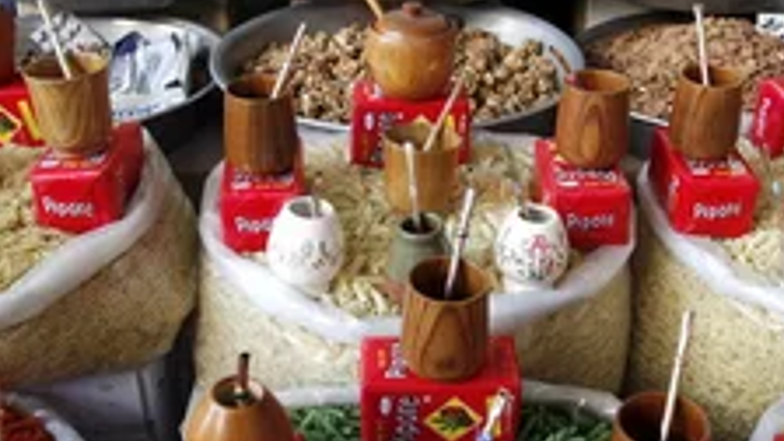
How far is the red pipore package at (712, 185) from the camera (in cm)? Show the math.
Edges: (651, 181), (760, 182)
Actual size ≈ 16.8 cm
Size in the image = √((760 - 651)² + (182 - 181)²) = 109 px
Focal length ≈ 970 px
Depth = focal length · actual size / size in the image = 970 · 16.8 / 109 = 149.5 cm
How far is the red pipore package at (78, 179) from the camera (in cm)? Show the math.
Edges: (29, 179), (141, 179)
Actual size ≈ 16.3 cm
Size in the image = 141 - 29 = 112 px
Depth = focal length · actual size / size in the image = 970 · 16.3 / 112 = 141.2 cm
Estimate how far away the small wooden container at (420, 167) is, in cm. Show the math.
Edges: (420, 121), (420, 212)
Actual size ≈ 13.5 cm
Size in the image = 212 - 121 = 91 px
Depth = focal length · actual size / size in the image = 970 · 13.5 / 91 = 143.9 cm
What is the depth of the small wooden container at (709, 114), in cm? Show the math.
Edges: (697, 63), (697, 163)
Actual size ≈ 15.5 cm
Size in the image = 163 - 63 = 100 px
Depth = focal length · actual size / size in the image = 970 · 15.5 / 100 = 150.3 cm
